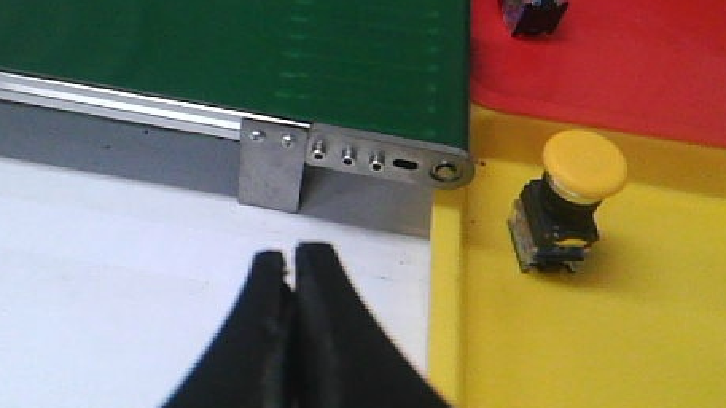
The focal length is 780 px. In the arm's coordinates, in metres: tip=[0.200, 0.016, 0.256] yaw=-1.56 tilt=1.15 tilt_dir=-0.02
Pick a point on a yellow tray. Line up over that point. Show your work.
Yellow tray: at (639, 372)
Spot straight below the gripper: below the picture
Error right in the picture ≈ 0.173 m
Error up in the picture ≈ 0.110 m
Picture right, in the arm's axes = (cos(yaw), sin(yaw)) = (cos(-1.56), sin(-1.56)) = (0.011, -1.000)
Picture up, in the arm's axes = (-sin(yaw), cos(yaw)) = (1.000, 0.011)
Move = error right × picture right + error up × picture up = 0.173 × (0.011, -1.000) + 0.110 × (1.000, 0.011) = (0.112, -0.172) m
Goal = tip + move = (0.200, 0.016) + (0.112, -0.172) = (0.312, -0.156) m
Length of the move = √(0.112² + (-0.172)²) = 0.205 m
Lined up before moving (within 0.02 m)? 0.205 ≥ 0.02, so no
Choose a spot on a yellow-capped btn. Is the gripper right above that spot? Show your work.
Yellow-capped btn: at (551, 223)
Spot straight below the gripper: below the picture
Error right in the picture ≈ 0.134 m
Error up in the picture ≈ 0.165 m
Picture right, in the arm's axes = (cos(yaw), sin(yaw)) = (cos(-1.56), sin(-1.56)) = (0.011, -1.000)
Picture up, in the arm's axes = (-sin(yaw), cos(yaw)) = (1.000, 0.011)
Move = error right × picture right + error up × picture up = 0.134 × (0.011, -1.000) + 0.165 × (1.000, 0.011) = (0.166, -0.132) m
Goal = tip + move = (0.200, 0.016) + (0.166, -0.132) = (0.366, -0.116) m
Length of the move = √(0.166² + (-0.132)²) = 0.212 m
Lined up (within 0.02 m)? 0.212 ≥ 0.02, so no
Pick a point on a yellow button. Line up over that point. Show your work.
Yellow button: at (586, 168)
Spot straight below the gripper: below the picture
Error right in the picture ≈ 0.141 m
Error up in the picture ≈ 0.168 m
Picture right, in the arm's axes = (cos(yaw), sin(yaw)) = (cos(-1.56), sin(-1.56)) = (0.011, -1.000)
Picture up, in the arm's axes = (-sin(yaw), cos(yaw)) = (1.000, 0.011)
Move = error right × picture right + error up × picture up = 0.141 × (0.011, -1.000) + 0.168 × (1.000, 0.011) = (0.170, -0.139) m
Goal = tip + move = (0.200, 0.016) + (0.170, -0.139) = (0.370, -0.123) m
Length of the move = √(0.170² + (-0.139)²) = 0.220 m
Lined up before moving (within 0.02 m)? 0.220 ≥ 0.02, so no
